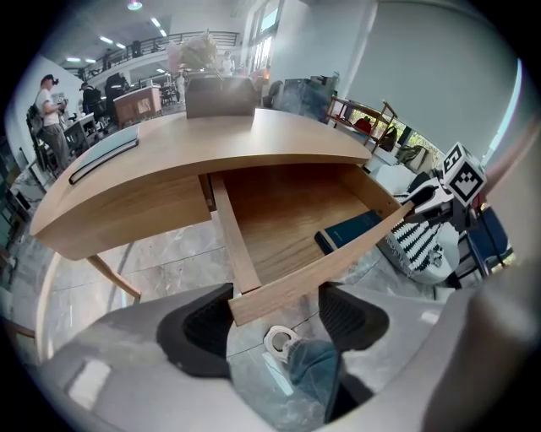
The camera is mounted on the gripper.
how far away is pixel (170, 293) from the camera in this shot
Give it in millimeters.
approximately 351 mm
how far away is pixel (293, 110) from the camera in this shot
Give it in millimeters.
approximately 1245 mm
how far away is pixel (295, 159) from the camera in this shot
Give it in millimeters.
approximately 159 mm
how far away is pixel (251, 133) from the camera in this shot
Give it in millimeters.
approximately 184 mm
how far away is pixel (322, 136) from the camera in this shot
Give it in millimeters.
approximately 264 mm
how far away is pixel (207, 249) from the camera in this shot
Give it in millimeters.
approximately 489 mm
